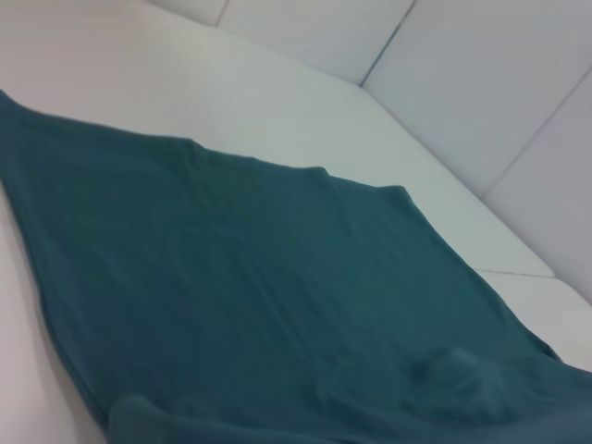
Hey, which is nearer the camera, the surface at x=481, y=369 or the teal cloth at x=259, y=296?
The teal cloth at x=259, y=296 is closer to the camera.
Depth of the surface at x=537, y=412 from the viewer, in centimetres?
I'd say 49.3 centimetres.
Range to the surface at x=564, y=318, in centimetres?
It's 74.8 centimetres away.
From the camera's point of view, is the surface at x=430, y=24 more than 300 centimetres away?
No
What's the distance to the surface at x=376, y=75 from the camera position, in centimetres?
Estimated at 122.5 centimetres.
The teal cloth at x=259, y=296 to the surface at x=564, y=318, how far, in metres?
Just about 0.511 metres.
